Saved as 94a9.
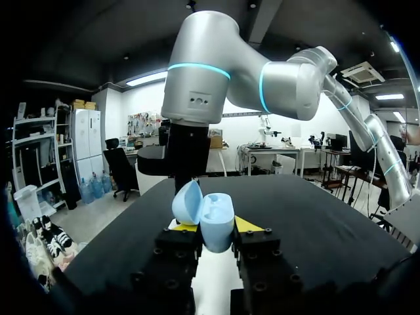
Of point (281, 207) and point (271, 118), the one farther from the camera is point (271, 118).
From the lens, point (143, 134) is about 2.98 m away.
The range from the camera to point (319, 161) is 3.01 m.
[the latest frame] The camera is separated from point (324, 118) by 2.76 m.
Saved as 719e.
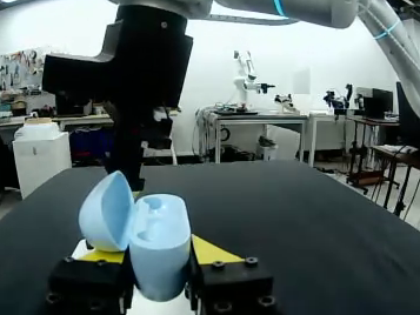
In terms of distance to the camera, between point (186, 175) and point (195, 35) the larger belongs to point (195, 35).
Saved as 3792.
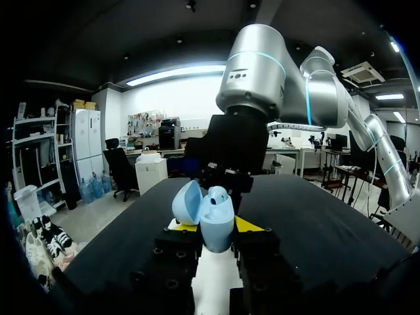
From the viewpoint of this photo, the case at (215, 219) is 0.09 m away.
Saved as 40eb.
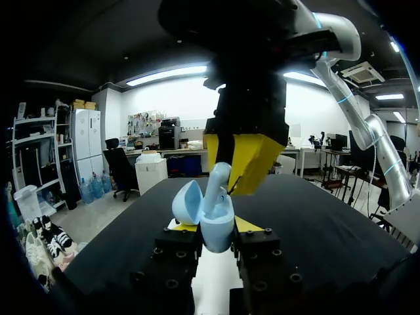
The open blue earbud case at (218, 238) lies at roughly 0.09 m from the camera.
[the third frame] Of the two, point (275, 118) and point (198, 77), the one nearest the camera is point (275, 118).
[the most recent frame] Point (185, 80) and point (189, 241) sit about 3.56 m from each other.
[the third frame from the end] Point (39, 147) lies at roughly 1.74 m from the camera.
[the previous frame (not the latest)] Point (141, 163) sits 1.93 m from the camera.
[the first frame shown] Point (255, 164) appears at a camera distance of 3.03 m.
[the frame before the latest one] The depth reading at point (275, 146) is 2.45 m.
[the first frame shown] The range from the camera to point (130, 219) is 0.29 m.
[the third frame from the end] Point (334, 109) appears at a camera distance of 2.79 m.
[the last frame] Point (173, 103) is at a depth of 2.92 m.
